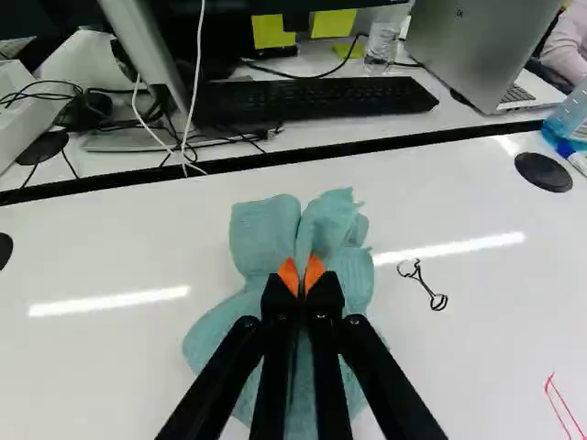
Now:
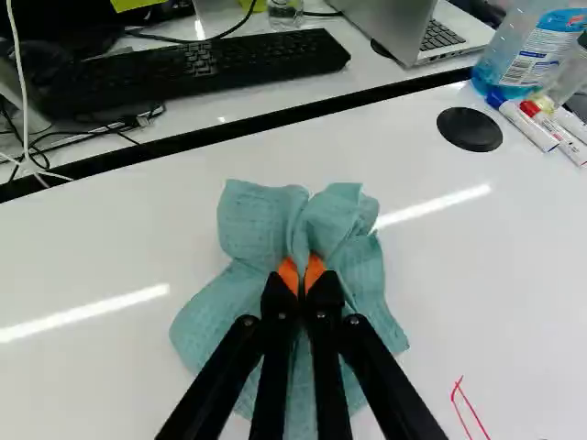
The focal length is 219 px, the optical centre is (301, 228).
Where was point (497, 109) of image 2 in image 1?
[566, 158]
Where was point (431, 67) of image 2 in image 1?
[507, 117]
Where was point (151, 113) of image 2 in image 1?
[277, 129]
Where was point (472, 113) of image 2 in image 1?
[546, 159]
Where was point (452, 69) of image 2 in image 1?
[526, 120]
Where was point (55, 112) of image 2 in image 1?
[200, 119]
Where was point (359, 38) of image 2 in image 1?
[440, 86]
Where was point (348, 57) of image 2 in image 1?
[437, 102]
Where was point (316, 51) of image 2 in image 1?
[409, 95]
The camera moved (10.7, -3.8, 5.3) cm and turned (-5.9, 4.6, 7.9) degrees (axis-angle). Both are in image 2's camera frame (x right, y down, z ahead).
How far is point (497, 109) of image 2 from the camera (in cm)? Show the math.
Same point in image 1: (566, 158)
Lens distortion: too large to triangulate
Estimated depth ≈ 32.4 cm
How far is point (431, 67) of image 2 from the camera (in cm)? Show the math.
Same point in image 1: (507, 117)
Lens distortion: small
Without the rotation = (507, 117) rotated by (5.9, -4.6, -7.9) degrees = (470, 69)
Parallax in x = 470 − 431 = 39 px
Pixels from centre = 470 − 301 = 169 px
Depth = (focal length × move right − pixels from centre × move ahead) / parallax = (219 × 10.7 − 169 × 5.3) / 39 = (2343.3 − 895.7) / 39 = 1447.6 / 39 = 37.1 cm
